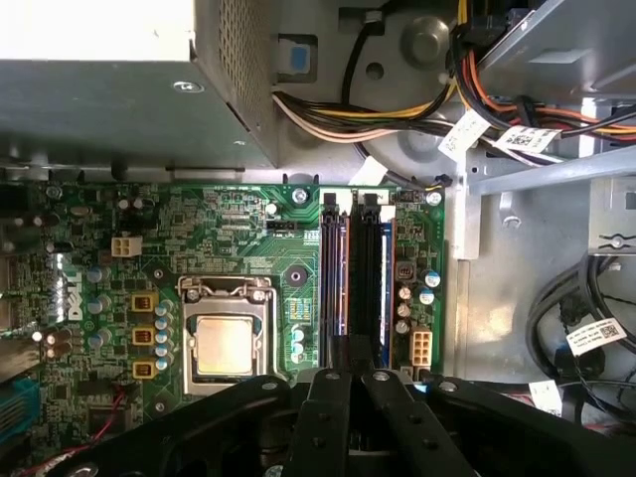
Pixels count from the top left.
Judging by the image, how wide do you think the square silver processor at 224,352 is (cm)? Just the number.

3.1

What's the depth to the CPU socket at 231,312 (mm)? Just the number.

211

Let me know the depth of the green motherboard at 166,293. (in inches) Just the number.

8.4

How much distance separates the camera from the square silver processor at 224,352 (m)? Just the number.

0.212

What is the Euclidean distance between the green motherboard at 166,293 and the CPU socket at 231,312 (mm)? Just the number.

37

